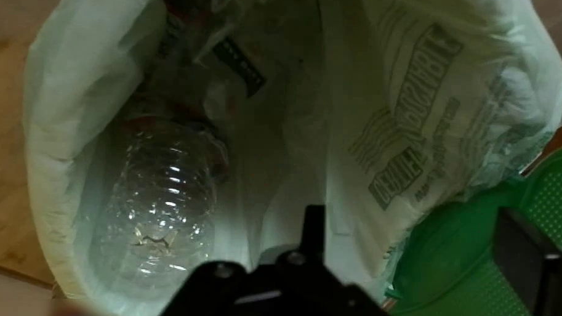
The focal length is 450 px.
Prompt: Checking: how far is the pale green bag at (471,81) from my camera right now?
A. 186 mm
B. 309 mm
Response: A

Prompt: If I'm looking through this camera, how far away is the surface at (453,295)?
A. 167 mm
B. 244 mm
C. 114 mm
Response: B

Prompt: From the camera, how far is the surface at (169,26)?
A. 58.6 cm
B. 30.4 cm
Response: B

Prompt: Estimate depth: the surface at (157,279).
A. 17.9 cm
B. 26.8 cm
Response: B

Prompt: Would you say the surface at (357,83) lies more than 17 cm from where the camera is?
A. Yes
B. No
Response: A

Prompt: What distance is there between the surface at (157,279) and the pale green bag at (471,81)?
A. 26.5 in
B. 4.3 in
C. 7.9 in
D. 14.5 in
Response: C

